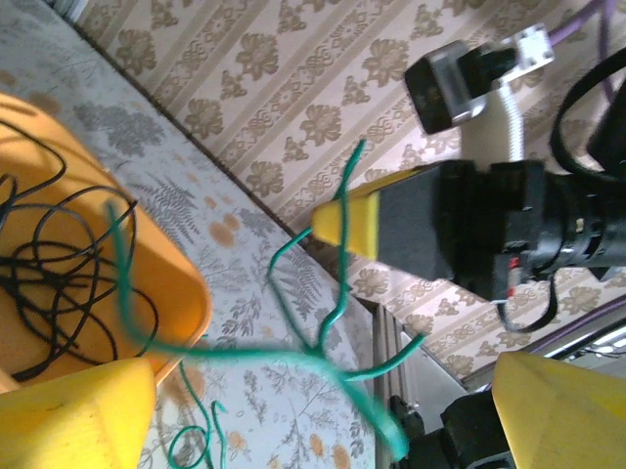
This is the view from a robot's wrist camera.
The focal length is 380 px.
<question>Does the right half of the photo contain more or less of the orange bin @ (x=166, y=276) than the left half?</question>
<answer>less</answer>
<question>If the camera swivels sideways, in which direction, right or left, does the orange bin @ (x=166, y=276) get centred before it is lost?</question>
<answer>left</answer>
